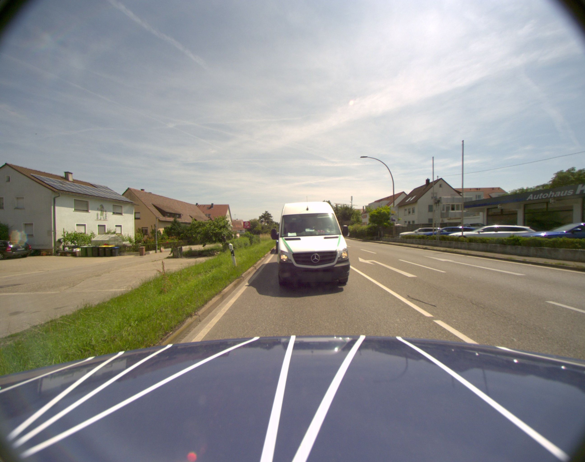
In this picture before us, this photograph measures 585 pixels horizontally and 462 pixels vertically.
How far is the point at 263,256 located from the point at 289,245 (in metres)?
6.54

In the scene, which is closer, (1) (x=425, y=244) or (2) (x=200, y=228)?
(1) (x=425, y=244)

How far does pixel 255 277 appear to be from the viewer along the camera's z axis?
7588 mm

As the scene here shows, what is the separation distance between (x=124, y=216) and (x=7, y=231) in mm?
10308

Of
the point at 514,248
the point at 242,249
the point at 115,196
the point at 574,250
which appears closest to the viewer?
the point at 574,250

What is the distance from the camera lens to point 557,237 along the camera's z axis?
33.7ft

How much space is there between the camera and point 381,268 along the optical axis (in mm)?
8533

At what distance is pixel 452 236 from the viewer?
15618mm

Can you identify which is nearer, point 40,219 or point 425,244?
point 425,244

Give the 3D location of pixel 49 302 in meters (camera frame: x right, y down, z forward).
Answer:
(-8.32, 2.34, 6.99)

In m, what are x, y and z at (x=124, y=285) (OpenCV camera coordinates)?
(-7.45, 2.28, 9.04)

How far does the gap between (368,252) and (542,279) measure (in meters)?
8.85

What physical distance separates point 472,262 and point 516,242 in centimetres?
261

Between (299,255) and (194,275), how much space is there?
626 cm

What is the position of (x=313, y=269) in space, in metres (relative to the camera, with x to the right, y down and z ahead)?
(0.48, 0.89, 5.03)

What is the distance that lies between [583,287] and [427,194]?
141 feet

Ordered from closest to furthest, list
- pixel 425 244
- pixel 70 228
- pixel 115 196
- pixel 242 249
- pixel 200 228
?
pixel 425 244 < pixel 200 228 < pixel 242 249 < pixel 70 228 < pixel 115 196

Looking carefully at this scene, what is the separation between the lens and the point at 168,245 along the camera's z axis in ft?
86.1

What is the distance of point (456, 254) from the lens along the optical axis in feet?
38.4

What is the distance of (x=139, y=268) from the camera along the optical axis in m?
13.4

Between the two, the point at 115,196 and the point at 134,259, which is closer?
the point at 134,259

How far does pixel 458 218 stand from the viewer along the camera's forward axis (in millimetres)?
32273

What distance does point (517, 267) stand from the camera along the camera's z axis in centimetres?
811
